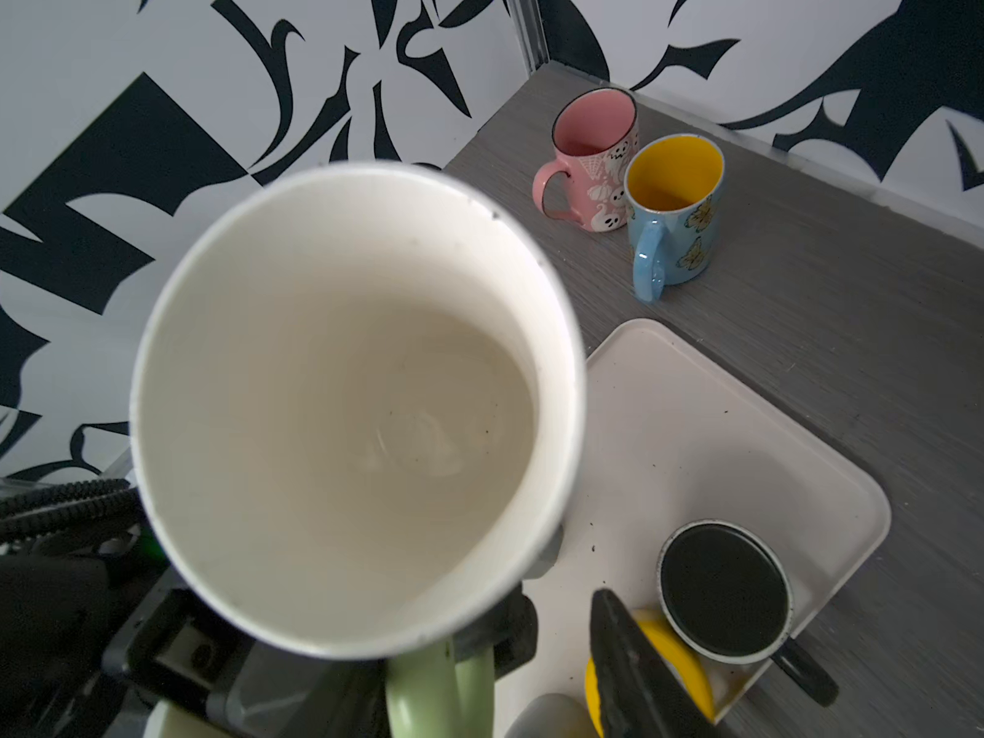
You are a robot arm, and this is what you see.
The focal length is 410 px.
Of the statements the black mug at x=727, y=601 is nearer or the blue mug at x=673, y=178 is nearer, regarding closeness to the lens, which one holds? the black mug is nearer
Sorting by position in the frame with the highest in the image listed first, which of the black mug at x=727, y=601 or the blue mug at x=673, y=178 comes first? the blue mug
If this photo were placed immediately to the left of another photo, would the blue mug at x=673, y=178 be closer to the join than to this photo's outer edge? yes
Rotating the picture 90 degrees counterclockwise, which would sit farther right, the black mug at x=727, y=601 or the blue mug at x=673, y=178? the black mug
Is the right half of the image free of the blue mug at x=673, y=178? no
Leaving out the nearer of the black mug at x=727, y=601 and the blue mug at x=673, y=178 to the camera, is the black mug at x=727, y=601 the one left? no
